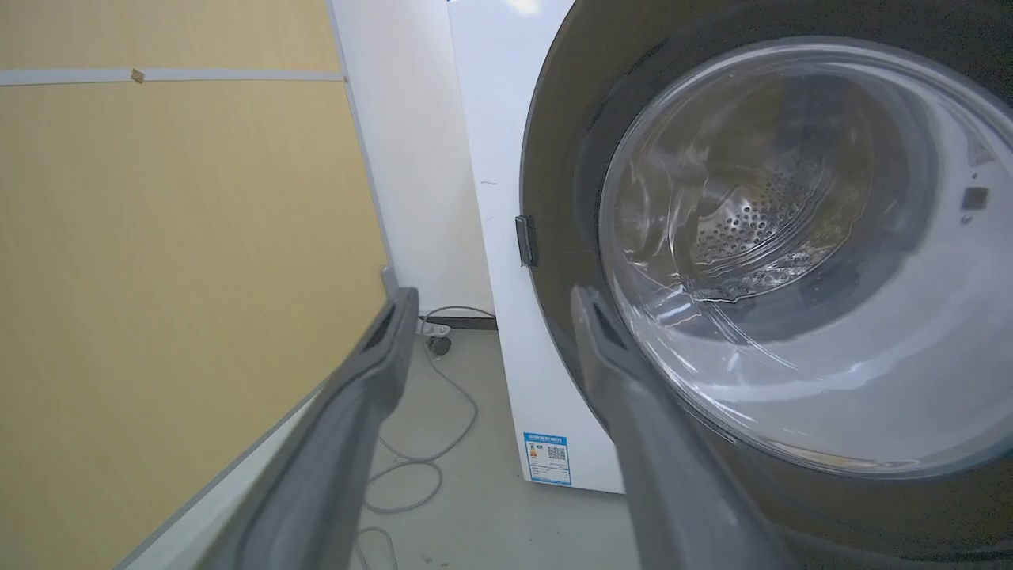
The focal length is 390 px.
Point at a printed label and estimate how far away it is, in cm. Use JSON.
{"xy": [547, 448], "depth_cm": 62.3}
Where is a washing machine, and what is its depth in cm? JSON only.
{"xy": [744, 153], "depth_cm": 41.5}
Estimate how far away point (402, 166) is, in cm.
108.0
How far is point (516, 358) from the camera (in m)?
0.562
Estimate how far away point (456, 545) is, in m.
0.617
